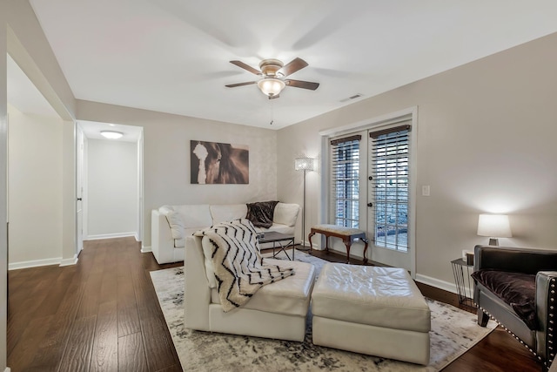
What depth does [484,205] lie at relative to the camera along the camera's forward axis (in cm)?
264

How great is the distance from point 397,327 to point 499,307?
0.87 meters

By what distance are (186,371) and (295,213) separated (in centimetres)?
350

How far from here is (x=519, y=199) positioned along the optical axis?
2.41 m

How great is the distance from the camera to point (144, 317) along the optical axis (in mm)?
2303

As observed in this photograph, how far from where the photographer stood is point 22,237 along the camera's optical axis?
368 centimetres

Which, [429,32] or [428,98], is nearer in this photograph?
[429,32]

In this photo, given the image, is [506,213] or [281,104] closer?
[506,213]

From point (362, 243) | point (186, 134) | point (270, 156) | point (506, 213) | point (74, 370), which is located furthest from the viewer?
point (270, 156)

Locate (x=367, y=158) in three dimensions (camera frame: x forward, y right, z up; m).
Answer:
(4.03, 1.39, 0.43)

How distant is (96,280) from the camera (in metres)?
3.19

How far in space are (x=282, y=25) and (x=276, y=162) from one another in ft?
12.5

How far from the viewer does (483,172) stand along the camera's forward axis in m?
2.65

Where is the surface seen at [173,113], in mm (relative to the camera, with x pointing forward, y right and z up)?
(4695, -1906, 1313)

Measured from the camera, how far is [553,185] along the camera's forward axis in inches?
87.4

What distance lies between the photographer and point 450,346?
6.22 feet

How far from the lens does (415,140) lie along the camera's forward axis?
10.7ft

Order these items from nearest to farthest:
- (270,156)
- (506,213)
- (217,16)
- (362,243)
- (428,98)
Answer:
(217,16), (506,213), (428,98), (362,243), (270,156)

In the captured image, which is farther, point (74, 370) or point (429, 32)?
point (429, 32)

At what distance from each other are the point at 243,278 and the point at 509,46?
3197 millimetres

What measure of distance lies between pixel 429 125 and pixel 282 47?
6.49ft

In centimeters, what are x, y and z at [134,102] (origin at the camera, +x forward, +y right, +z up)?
(406, -227, 131)

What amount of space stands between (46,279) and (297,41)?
4.00 metres
